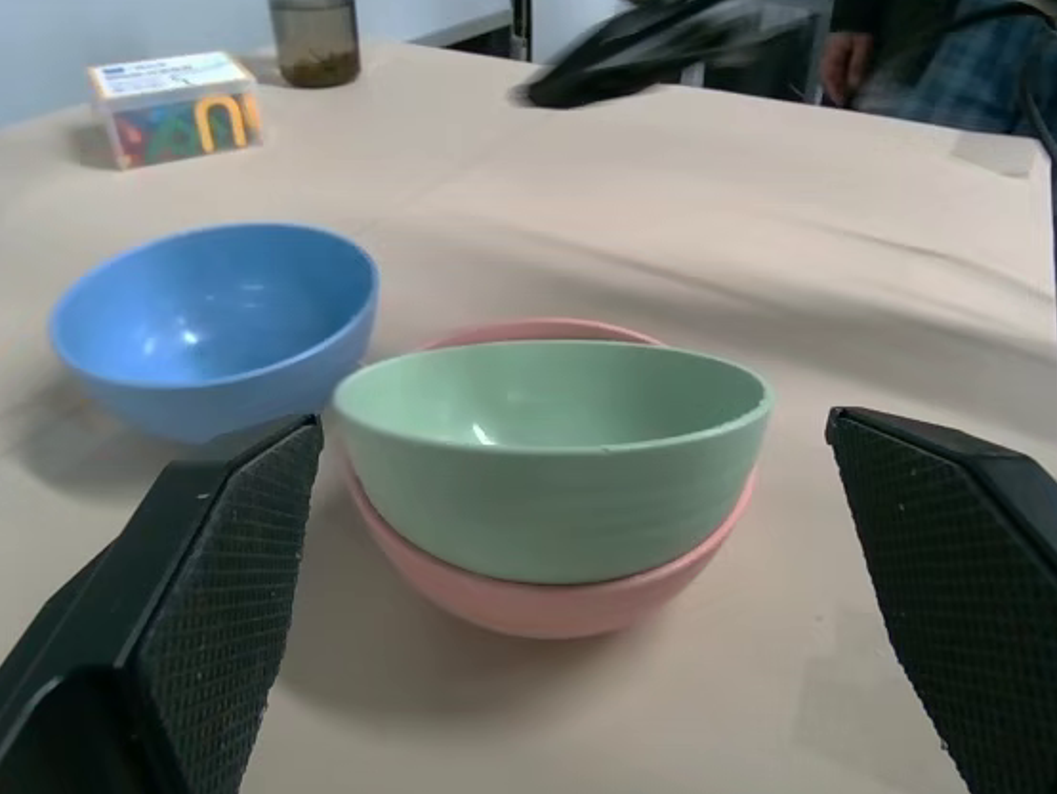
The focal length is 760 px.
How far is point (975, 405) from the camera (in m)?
0.35
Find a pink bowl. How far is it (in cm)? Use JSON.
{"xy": [546, 596], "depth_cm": 19.8}
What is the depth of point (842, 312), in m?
0.41
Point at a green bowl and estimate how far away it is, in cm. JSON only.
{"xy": [550, 455], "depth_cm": 17.8}
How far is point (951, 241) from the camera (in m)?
0.48
